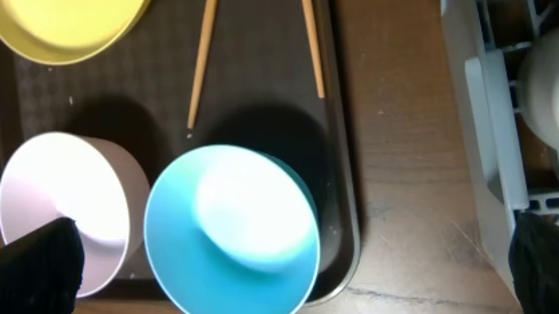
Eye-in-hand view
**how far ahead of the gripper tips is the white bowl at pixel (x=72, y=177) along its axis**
21.6 centimeters

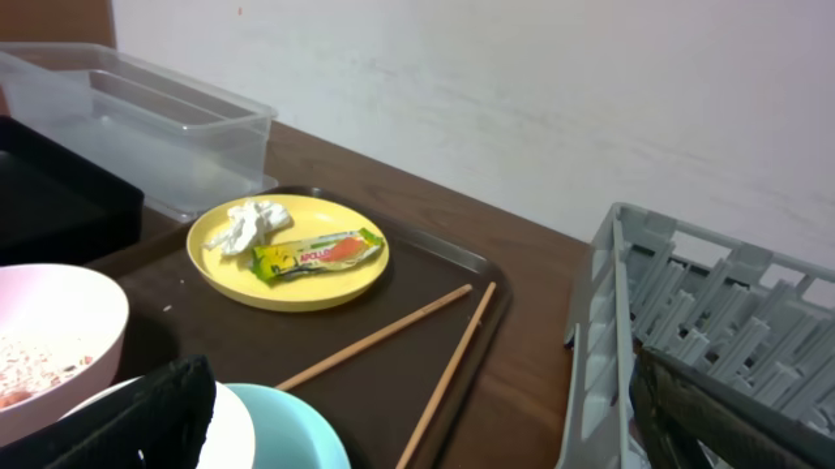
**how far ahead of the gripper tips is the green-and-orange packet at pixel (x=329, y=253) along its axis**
30.1 centimeters

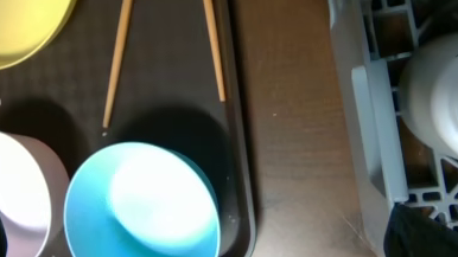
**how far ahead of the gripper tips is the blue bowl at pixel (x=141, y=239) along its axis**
16.9 centimeters

